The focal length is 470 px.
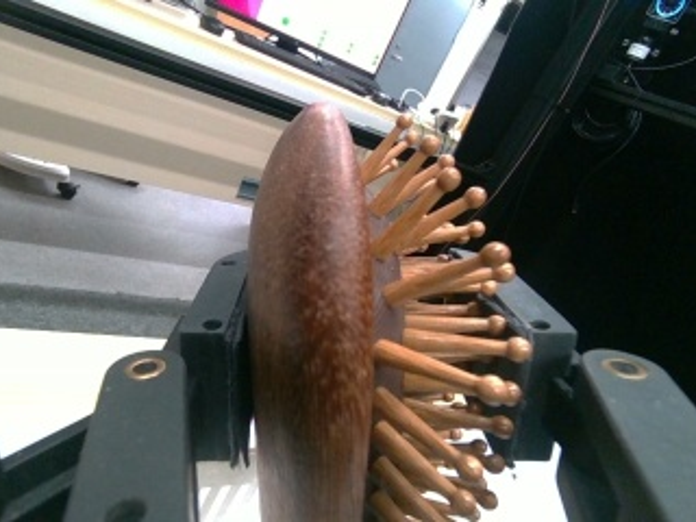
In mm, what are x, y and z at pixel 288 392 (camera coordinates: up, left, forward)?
(-19, 9, 67)

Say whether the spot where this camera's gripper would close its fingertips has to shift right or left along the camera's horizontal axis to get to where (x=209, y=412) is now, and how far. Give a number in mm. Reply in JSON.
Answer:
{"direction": "left", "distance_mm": 23}

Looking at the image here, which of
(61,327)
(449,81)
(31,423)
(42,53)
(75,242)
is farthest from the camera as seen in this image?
(449,81)

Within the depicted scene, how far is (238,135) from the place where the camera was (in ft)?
4.179

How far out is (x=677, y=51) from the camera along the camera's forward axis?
3.869 feet

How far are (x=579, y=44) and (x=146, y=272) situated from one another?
134.6 centimetres

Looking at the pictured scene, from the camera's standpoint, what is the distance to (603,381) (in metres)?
0.072

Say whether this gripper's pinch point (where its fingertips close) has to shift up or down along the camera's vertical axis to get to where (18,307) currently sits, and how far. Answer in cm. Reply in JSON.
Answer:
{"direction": "down", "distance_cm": 11.0}

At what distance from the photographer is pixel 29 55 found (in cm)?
96.8

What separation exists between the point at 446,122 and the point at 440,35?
3.664 meters

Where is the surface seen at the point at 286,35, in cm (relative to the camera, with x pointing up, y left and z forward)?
(72.3, 20.2, 149.8)

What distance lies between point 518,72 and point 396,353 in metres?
1.302

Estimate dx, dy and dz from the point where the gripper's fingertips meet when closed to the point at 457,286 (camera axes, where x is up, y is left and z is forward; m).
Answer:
(0.003, -0.021, -0.022)

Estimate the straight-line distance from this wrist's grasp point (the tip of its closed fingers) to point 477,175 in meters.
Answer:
1.267

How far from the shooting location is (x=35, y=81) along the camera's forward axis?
100.2 centimetres

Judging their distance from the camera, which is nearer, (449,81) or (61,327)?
(61,327)

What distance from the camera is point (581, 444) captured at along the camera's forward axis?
0.248 ft

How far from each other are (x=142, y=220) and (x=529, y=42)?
1.370 metres

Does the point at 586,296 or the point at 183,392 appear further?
the point at 586,296

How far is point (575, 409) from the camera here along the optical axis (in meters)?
0.077

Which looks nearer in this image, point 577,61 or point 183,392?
point 183,392

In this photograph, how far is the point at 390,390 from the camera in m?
0.086

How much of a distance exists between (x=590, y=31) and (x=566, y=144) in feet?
0.897

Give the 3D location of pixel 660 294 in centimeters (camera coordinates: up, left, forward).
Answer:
(-8.1, -74.1, 118.8)

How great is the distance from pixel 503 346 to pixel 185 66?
2.915 ft

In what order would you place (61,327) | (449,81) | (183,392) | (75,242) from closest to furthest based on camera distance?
(183,392) → (61,327) → (75,242) → (449,81)

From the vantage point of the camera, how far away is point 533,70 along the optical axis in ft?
3.999
